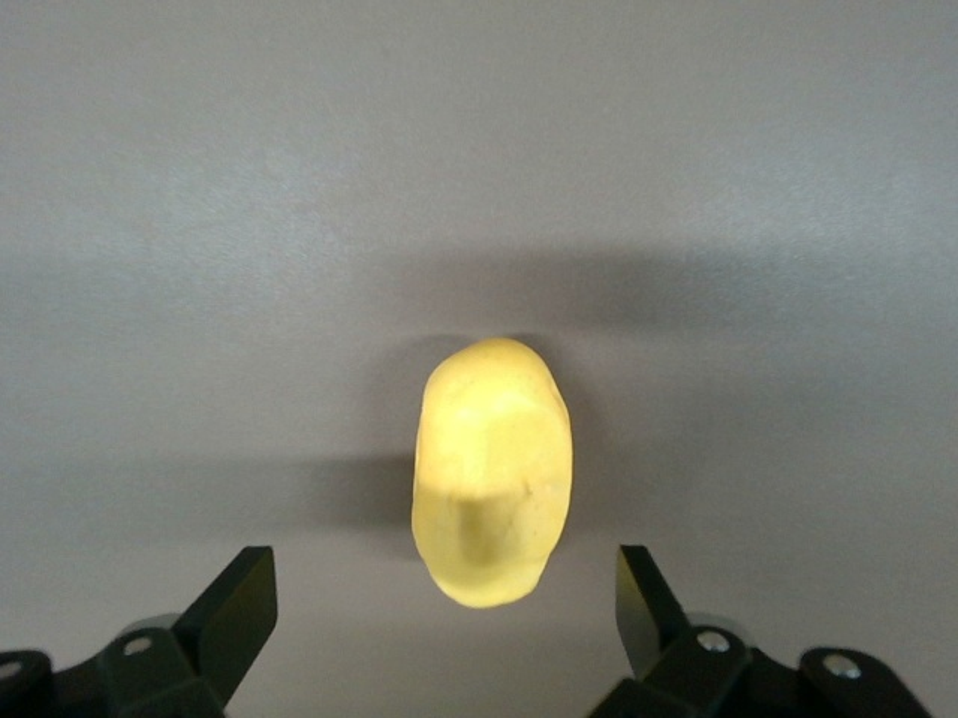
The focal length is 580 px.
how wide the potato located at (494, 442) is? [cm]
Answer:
Looks like 4.7 centimetres.
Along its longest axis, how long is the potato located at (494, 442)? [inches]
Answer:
I'd guess 3.3 inches.
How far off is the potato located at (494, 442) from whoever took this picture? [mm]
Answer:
Somewhere near 164 millimetres.
